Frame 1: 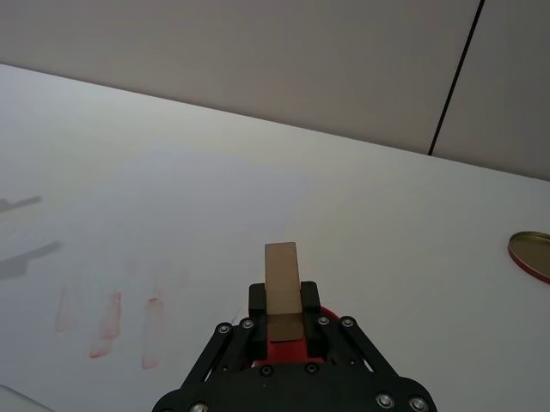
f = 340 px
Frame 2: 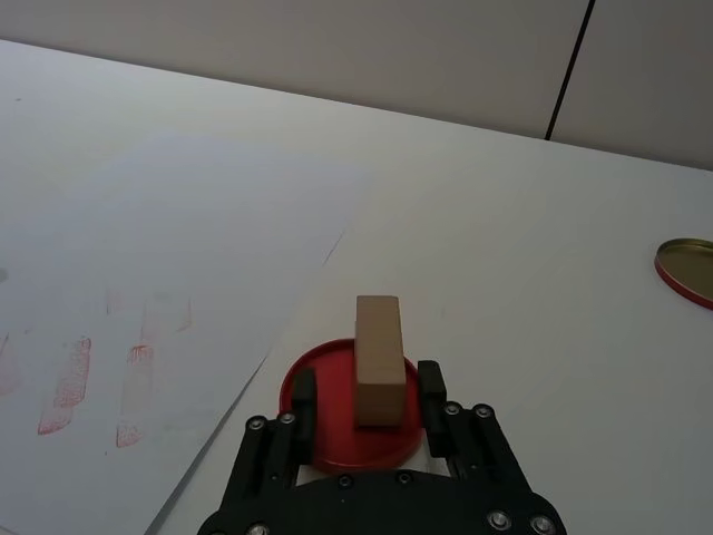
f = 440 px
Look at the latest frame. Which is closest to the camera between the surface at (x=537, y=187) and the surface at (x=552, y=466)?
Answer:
the surface at (x=552, y=466)
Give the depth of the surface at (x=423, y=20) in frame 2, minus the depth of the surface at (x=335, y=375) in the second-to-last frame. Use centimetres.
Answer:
28.2 cm
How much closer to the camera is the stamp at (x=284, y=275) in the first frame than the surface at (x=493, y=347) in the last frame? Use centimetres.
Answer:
5.8 cm
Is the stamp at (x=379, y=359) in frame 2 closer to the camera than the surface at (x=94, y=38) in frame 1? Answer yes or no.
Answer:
yes
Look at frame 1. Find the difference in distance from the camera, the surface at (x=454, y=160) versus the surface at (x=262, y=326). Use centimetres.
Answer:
29.1 cm
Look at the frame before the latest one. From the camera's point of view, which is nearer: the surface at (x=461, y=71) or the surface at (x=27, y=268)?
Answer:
the surface at (x=27, y=268)
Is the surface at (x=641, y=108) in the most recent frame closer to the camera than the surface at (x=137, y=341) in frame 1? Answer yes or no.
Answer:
no
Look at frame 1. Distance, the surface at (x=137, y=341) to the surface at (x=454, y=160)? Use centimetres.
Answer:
42.2 cm
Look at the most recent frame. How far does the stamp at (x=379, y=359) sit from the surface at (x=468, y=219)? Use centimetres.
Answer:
17.5 cm
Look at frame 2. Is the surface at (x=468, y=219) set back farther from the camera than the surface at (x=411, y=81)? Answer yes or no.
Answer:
no
